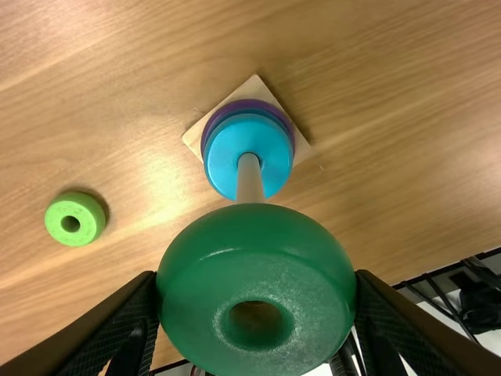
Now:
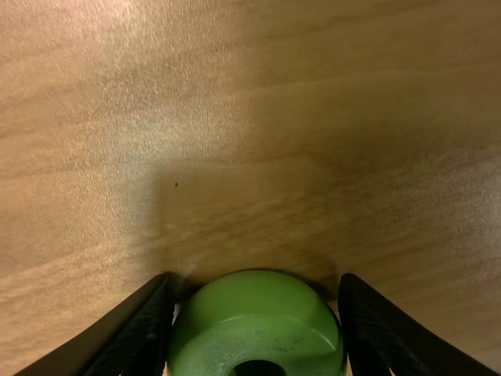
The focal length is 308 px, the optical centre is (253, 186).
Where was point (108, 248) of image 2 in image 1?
[11, 194]
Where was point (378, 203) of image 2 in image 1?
[87, 169]
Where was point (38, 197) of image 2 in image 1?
out of view
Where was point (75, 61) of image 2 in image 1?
out of view
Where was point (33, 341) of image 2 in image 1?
out of view
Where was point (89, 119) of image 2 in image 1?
out of view
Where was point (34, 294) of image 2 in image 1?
out of view
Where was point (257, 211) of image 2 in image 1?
[51, 176]
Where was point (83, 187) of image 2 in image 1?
out of view
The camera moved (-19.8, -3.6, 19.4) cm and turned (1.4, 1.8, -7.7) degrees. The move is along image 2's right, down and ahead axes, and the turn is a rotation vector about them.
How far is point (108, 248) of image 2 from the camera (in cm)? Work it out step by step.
Same point in image 1: (11, 194)
Lens distortion: small
Without the rotation = (11, 194) rotated by (-1.4, -1.8, 7.7) degrees = (-4, 168)
Parallax in x = -4 − 108 = -112 px
Pixels from centre = -4 − 253 = -257 px
Depth = (focal length × move right − pixels from centre × move ahead) / parallax = (308 × (-19.8) − (-257) × 19.4) / (-112) = (-6098.4 − (-4985.8)) / (-112) = -1112.6 / (-112) = 9.9 cm
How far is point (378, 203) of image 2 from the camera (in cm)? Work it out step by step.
Same point in image 1: (87, 169)
Lens distortion: small
Without the rotation = (87, 169) rotated by (-1.4, -1.8, 7.7) degrees = (78, 153)
Parallax in x = 78 − 378 = -300 px
Pixels from centre = 78 − 253 = -175 px
Depth = (focal length × move right − pixels from centre × move ahead) / parallax = (308 × (-19.8) − (-175) × 19.4) / (-300) = (-6098.4 − (-3395)) / (-300) = -2703.4 / (-300) = 9.0 cm
